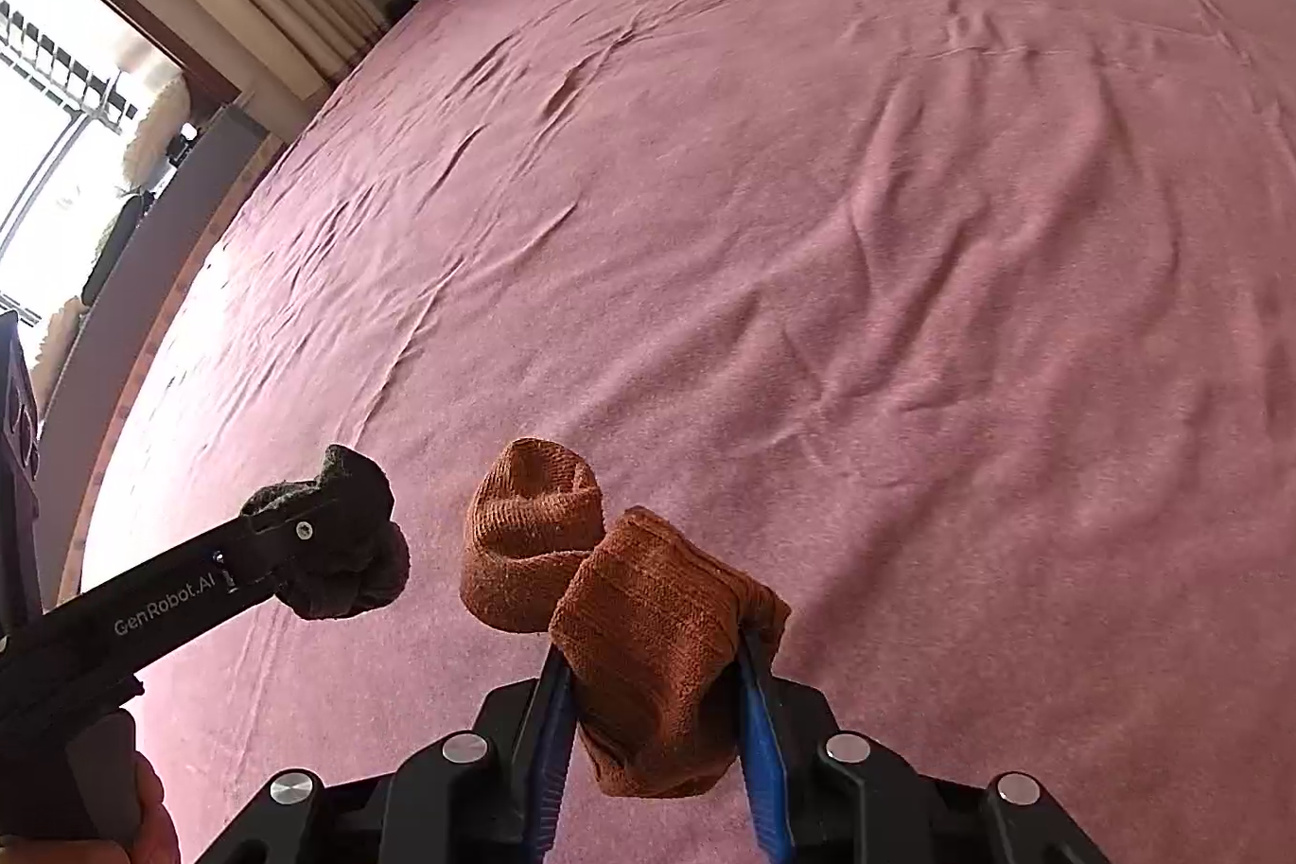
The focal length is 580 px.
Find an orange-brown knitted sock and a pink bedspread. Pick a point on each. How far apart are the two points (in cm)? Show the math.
Orange-brown knitted sock: at (536, 513), depth: about 12.3 cm
Pink bedspread: at (951, 244), depth: about 24.5 cm
Offset in the image plane: about 21.8 cm
Depth offset = 24.5 - 12.3 = 12.2 cm
Total distance = sqrt(offset in the image plane^2 + depth offset^2) = sqrt(21.8^2 + 12.2^2) = 25.0 cm
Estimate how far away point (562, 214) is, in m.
0.370
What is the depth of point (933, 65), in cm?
28.8
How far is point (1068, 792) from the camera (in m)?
0.151
